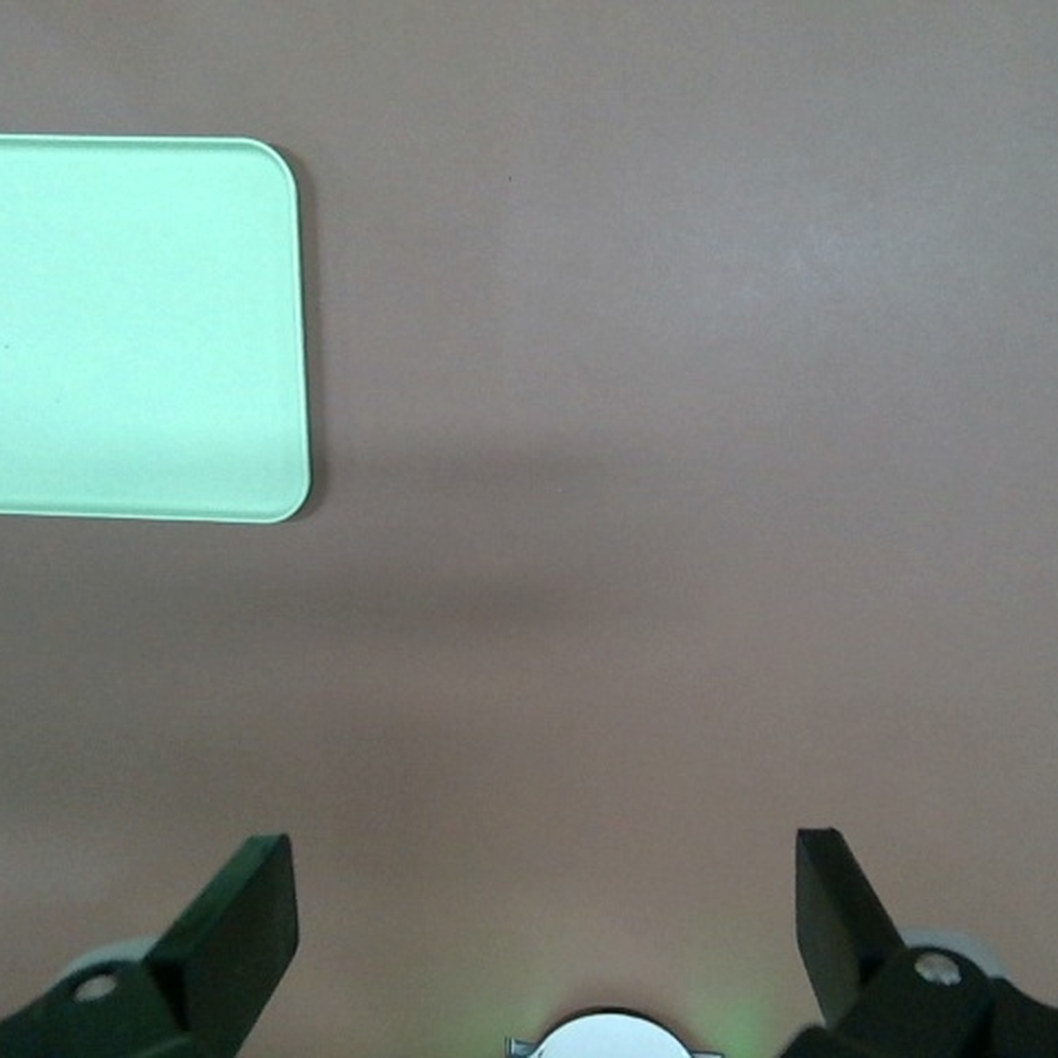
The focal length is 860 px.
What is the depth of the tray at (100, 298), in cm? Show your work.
Physical span ≈ 26.7 cm
Edges: (100, 137), (100, 514)
Span in pixels = 514 − 137 = 377 px
Depth = focal length × physical span / span in pixels = 860 × 26.7 / 377 = 60.9 cm
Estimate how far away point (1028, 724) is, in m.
0.640
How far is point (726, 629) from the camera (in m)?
0.637
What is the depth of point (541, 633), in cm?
64.6
